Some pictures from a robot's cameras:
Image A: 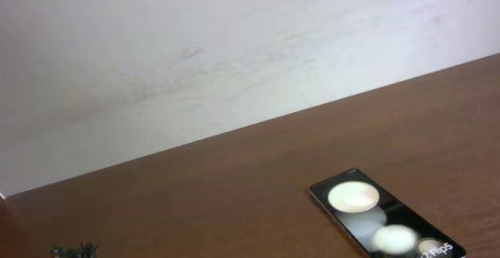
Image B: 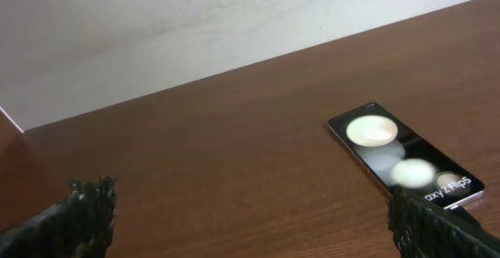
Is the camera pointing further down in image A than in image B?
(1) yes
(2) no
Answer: (2) no
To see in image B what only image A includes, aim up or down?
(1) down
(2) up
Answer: (2) up
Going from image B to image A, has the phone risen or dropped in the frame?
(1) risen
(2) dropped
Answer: (2) dropped
